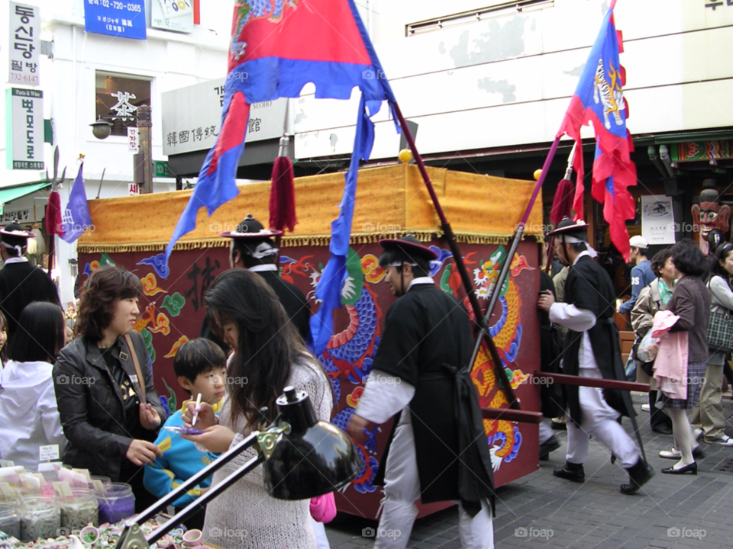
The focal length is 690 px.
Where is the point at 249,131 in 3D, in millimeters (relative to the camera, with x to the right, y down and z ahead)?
(-2355, -2877, 13953)

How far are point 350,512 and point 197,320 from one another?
209cm

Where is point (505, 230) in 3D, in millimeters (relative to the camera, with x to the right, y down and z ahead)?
(1041, -328, 5188)

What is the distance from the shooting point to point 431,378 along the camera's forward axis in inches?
146

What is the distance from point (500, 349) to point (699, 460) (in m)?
2.64

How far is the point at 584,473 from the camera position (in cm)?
595

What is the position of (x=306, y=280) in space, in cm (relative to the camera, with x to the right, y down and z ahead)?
(-42, 4, 482)

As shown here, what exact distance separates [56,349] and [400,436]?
6.17 feet

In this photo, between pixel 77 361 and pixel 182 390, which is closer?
pixel 77 361

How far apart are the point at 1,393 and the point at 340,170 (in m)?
9.91

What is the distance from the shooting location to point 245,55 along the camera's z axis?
164 inches

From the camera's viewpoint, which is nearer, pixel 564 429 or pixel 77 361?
pixel 77 361

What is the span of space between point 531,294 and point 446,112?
6880 millimetres

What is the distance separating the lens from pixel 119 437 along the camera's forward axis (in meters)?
3.10

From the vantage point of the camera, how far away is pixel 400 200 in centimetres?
432

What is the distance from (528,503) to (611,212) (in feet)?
8.28

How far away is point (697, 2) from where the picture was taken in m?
9.41

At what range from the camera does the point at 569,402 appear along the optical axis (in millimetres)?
5449

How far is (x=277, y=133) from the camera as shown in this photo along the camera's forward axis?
13445 millimetres

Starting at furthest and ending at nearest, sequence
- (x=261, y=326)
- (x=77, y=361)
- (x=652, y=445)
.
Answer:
1. (x=652, y=445)
2. (x=77, y=361)
3. (x=261, y=326)

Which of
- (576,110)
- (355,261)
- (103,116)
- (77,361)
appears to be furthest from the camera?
(103,116)

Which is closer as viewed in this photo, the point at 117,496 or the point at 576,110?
the point at 117,496

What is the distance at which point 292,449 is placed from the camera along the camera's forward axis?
4.66ft
